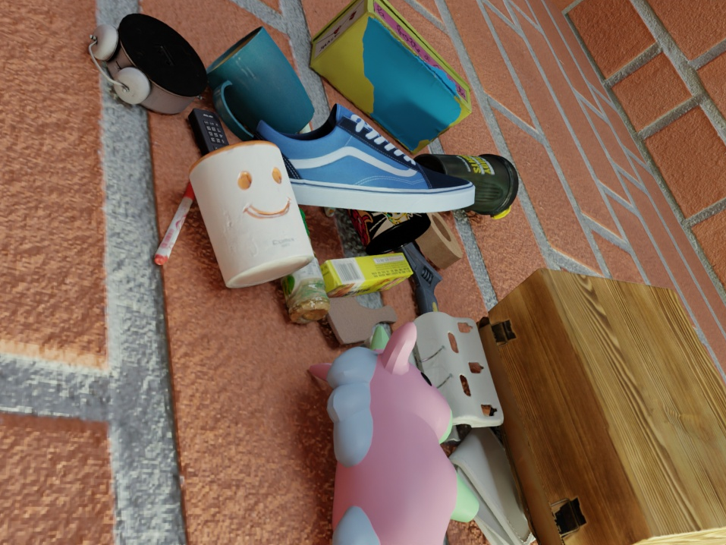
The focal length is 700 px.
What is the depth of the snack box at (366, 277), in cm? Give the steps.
Edge pixels: (323, 279), (412, 269)
Physical span across the view ≈ 9.4 cm
Apparent span = sqrt((412 - 323)^2 + (279 - 269)^2) = 90 px
Distance = focal length * physical span / apparent span = 700 * 9.4 / 90 = 73.1 cm
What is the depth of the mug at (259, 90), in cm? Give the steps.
Edge pixels: (237, 41), (299, 132)
Physical span across the view ≈ 11.5 cm
Apparent span = sqrt((299 - 237)^2 + (132 - 41)^2) = 110 px
Distance = focal length * physical span / apparent span = 700 * 11.5 / 110 = 73.2 cm
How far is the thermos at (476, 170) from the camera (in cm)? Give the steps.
Edge pixels: (414, 160), (518, 187)
Physical span across the view ≈ 16.0 cm
Apparent span = sqrt((518 - 414)^2 + (187 - 160)^2) = 107 px
Distance = focal length * physical span / apparent span = 700 * 16.0 / 107 = 104.7 cm
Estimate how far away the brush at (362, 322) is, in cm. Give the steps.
Edge pixels: (327, 319), (397, 319)
Physical span across the view ≈ 7.2 cm
Apparent span = 397 - 327 = 70 px
Distance = focal length * physical span / apparent span = 700 * 7.2 / 70 = 72.0 cm
